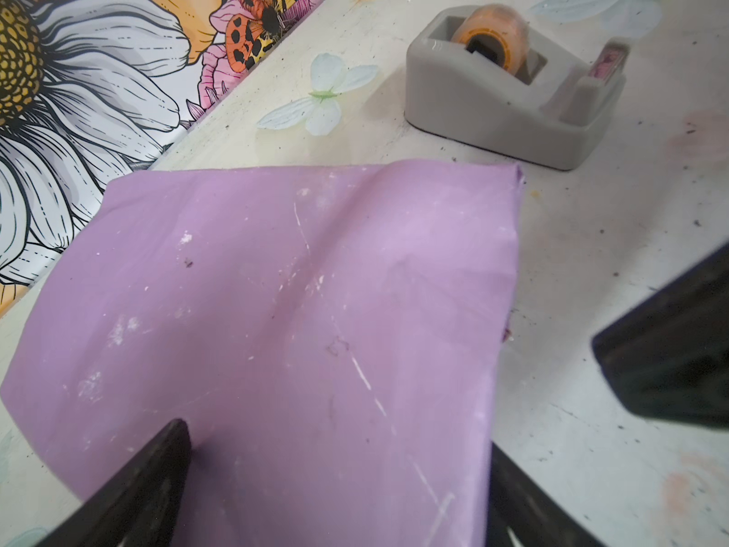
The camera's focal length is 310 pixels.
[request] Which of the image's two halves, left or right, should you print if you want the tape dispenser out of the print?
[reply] left
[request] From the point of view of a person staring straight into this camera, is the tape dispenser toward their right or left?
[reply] left
